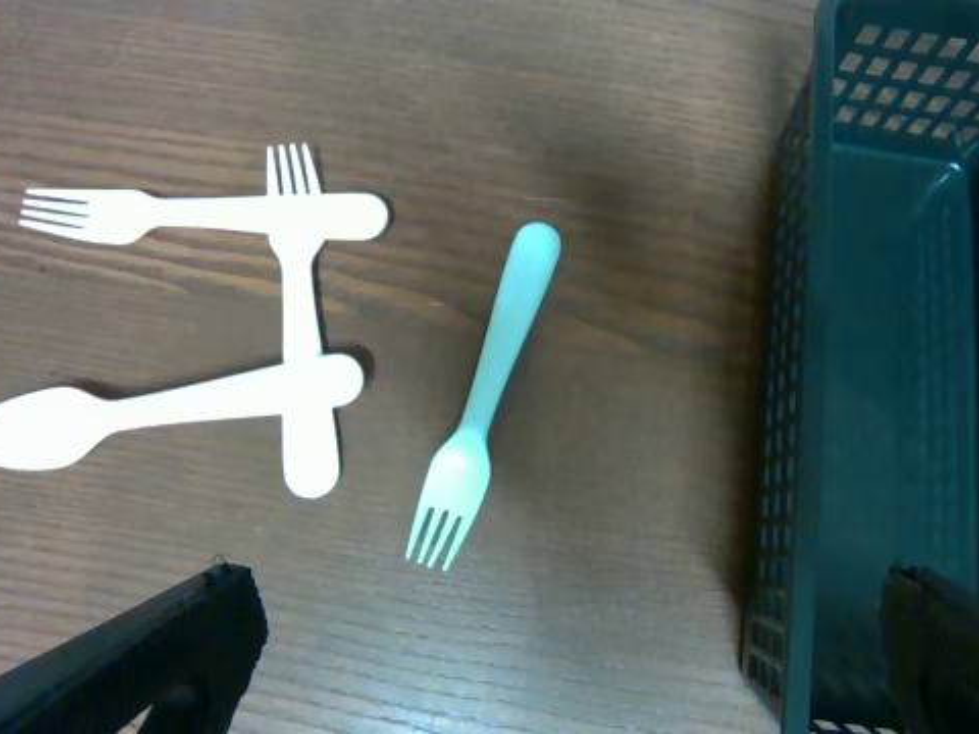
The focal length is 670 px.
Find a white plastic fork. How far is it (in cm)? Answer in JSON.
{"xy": [90, 215], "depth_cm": 30.0}
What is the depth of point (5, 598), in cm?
26.1
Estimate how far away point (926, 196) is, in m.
0.331
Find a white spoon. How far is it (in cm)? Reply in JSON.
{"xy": [39, 429], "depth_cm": 27.0}
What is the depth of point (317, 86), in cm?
32.7
